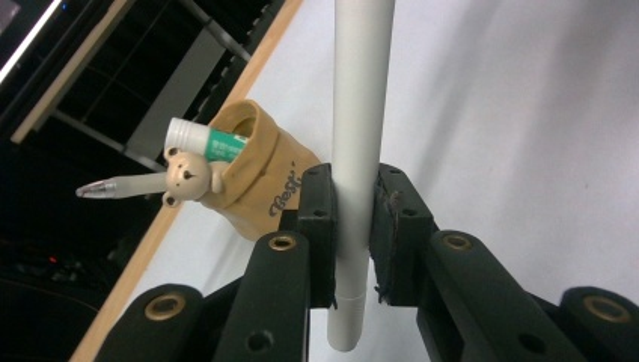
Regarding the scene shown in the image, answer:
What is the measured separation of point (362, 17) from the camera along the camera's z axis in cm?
7.2

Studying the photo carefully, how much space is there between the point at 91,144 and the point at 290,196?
5.219 feet

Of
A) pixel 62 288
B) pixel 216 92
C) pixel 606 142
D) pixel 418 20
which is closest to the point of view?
pixel 606 142

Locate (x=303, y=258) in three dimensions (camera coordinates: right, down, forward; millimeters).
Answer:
(-3, 15, 65)

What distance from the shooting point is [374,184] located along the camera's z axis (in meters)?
0.091

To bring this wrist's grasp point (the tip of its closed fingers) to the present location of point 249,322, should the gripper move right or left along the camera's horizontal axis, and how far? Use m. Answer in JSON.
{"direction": "left", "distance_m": 0.020}

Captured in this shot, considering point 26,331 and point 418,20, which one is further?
point 26,331

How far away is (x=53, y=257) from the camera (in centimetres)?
154.1

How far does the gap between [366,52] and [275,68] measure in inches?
13.82

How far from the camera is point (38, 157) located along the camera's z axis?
52.88 inches

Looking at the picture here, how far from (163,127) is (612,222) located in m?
1.737

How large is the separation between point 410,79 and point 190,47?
1619mm

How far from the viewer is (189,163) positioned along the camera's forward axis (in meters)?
0.183

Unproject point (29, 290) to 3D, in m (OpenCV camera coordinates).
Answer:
(-0.953, 0.357, 1.068)

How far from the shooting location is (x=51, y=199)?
57.00 inches

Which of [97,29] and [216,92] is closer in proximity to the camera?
[97,29]

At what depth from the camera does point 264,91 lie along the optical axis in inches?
15.29

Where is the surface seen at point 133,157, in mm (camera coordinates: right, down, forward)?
(-850, -109, 1488)

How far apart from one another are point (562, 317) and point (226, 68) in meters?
2.331

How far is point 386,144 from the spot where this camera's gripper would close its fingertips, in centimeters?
13.1

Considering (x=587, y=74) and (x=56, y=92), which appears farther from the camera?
(x=56, y=92)

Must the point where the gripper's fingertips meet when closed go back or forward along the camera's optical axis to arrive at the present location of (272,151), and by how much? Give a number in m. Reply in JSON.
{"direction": "forward", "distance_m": 0.096}

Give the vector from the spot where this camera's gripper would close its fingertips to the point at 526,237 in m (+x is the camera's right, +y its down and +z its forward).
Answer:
(0.088, 0.019, 0.040)

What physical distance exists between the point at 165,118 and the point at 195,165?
1.598 metres

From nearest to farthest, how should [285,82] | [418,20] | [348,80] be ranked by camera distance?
1. [348,80]
2. [418,20]
3. [285,82]

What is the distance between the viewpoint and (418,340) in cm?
16.1

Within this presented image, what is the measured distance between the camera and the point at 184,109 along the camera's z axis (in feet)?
5.422
